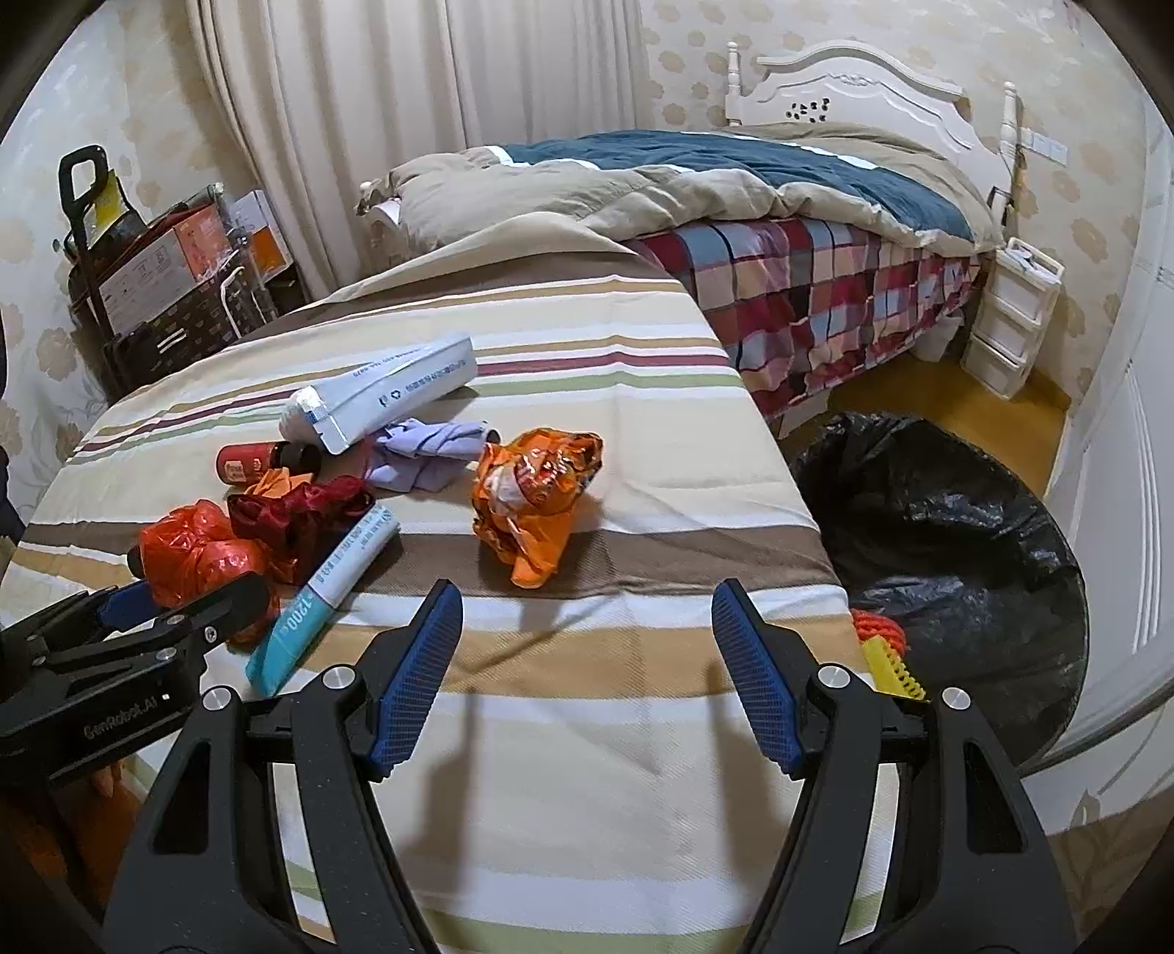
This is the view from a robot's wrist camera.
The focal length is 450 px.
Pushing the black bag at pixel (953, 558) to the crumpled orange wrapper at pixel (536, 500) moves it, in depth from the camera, closer
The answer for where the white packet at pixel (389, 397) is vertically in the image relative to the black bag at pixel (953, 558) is up.
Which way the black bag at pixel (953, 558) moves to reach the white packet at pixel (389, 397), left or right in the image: left.
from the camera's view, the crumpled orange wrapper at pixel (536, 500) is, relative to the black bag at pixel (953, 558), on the left.
